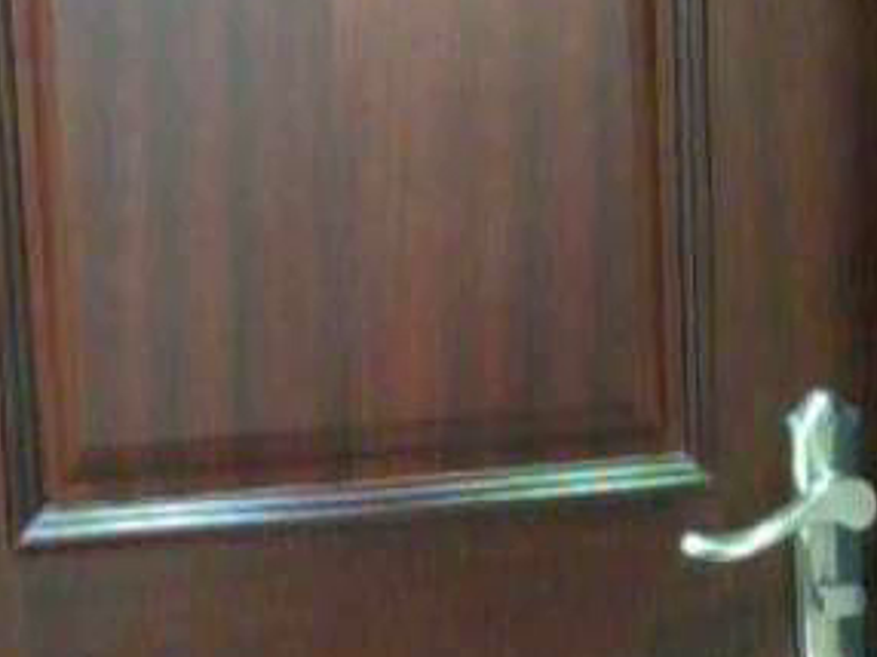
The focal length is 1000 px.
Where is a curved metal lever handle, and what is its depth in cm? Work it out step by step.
Position in the image: (844, 501)
Endpoints: (681, 543), (875, 497)
Span in the image = sqrt((875 - 681)**2 + (543 - 497)**2) = 199 px
True span ~ 11.4 cm
Distance from the camera = focal length * true span / span in the image = 1000 * 11.4 / 199 = 57.3 cm
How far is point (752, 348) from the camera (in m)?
0.621
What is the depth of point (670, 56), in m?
0.612
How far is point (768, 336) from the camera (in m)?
0.620
